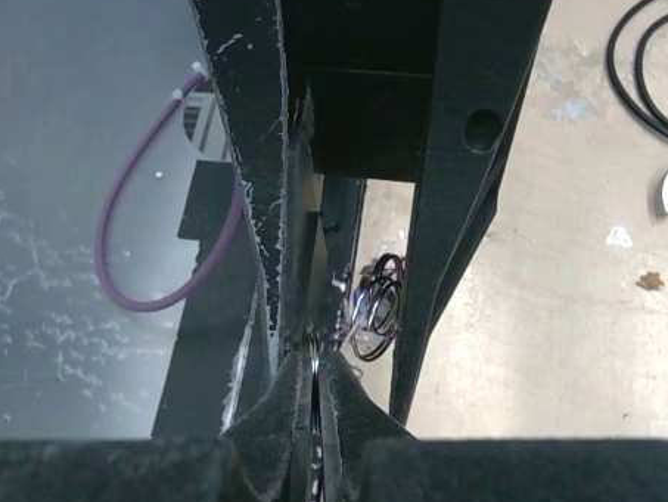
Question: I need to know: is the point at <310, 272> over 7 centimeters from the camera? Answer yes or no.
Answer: Yes.

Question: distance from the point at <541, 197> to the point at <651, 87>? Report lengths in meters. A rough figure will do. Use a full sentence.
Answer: As the crow flies, the point at <541, 197> to the point at <651, 87> is 0.13 meters.

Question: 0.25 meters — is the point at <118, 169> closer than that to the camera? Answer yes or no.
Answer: No.

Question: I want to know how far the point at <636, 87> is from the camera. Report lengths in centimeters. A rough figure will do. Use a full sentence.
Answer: The z-distance from the camera to the point at <636, 87> is 50 centimeters.

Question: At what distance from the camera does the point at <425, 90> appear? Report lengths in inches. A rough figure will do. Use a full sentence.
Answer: The range from the camera to the point at <425, 90> is 7 inches.

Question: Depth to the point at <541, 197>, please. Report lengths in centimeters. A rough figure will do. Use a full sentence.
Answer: The distance between the lens and the point at <541, 197> is 47 centimeters.

